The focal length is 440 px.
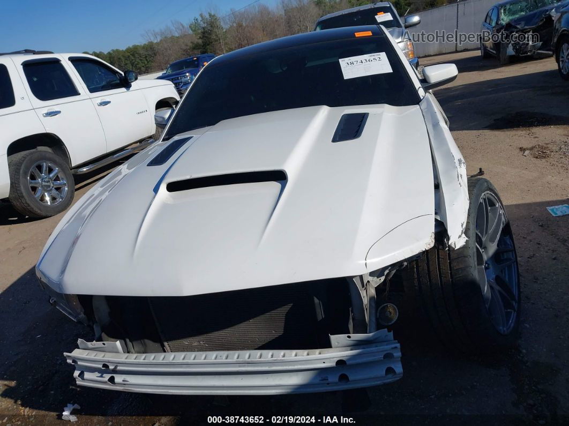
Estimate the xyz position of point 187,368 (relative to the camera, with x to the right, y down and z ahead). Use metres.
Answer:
(-0.37, 0.59, 1.69)

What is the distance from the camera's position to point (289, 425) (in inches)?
81.3

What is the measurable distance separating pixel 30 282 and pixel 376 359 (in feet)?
11.9

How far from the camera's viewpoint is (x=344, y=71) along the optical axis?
2.98 metres

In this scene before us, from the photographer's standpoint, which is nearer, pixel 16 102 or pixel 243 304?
pixel 243 304

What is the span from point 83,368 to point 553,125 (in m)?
5.88

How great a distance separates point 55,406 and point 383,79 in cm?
279

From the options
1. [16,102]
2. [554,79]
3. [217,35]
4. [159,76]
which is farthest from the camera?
[217,35]

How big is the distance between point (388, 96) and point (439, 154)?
2.94ft

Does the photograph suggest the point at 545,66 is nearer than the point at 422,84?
No

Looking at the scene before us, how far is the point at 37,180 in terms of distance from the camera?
17.7ft

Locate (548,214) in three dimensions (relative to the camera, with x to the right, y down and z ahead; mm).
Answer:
(2083, 8, 3490)

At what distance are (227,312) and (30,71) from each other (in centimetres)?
528

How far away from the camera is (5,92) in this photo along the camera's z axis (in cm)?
528

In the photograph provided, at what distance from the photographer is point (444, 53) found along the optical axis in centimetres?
1967

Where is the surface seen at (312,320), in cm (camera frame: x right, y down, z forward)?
(11, 44, 180)

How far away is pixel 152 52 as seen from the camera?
45.7 meters

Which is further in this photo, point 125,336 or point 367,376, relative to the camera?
point 125,336

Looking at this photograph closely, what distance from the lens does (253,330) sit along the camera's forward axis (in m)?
1.88

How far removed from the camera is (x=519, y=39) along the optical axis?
10.5 m

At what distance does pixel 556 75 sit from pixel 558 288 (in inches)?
296

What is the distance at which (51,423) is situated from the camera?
2375mm

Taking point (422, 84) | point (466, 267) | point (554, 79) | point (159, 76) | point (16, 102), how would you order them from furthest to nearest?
point (159, 76), point (554, 79), point (16, 102), point (422, 84), point (466, 267)
